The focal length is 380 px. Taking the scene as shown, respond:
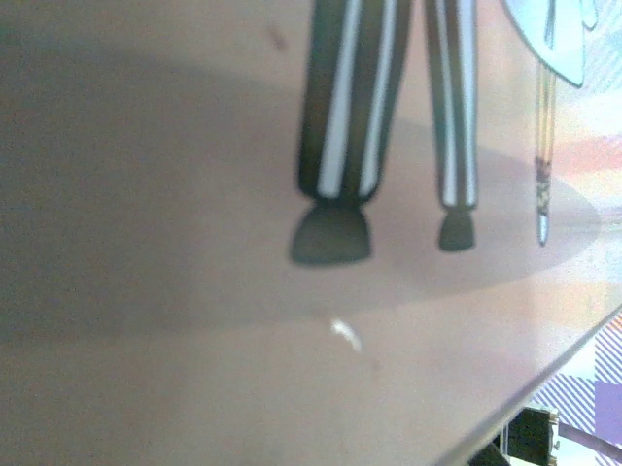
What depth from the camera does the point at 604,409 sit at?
0.606 metres

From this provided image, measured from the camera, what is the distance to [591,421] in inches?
23.83

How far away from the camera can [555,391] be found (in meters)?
0.640

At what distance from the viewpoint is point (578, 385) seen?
0.630 metres

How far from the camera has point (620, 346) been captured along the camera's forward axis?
62.9 centimetres

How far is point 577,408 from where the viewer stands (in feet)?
2.030
